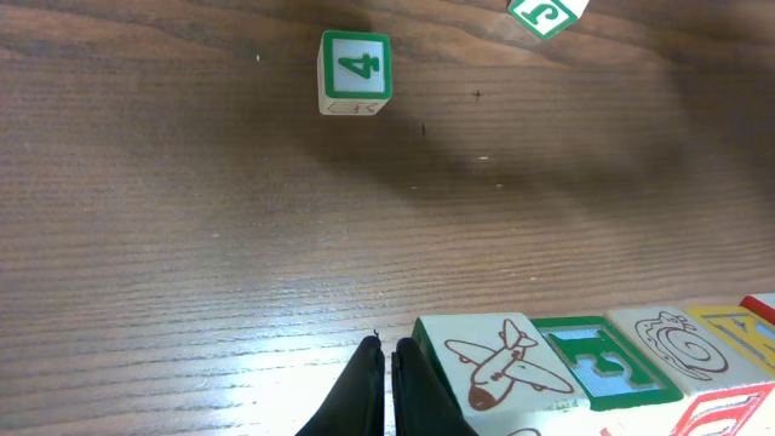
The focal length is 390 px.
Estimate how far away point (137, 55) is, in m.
0.175
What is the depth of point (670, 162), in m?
0.257
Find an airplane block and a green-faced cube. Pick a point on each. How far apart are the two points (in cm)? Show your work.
Airplane block: pixel (515, 391), depth ≈ 9.0 cm
Green-faced cube: pixel (354, 56), depth ≈ 16.8 cm
Difference in the image plane ≈ 11.8 cm
Depth difference = 16.8 − 9.0 = 7.8 cm
Distance = √(difference in the image plane² + depth difference²) = √(11.8² + 7.8²) = 14.1 cm
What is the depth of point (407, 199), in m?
0.209
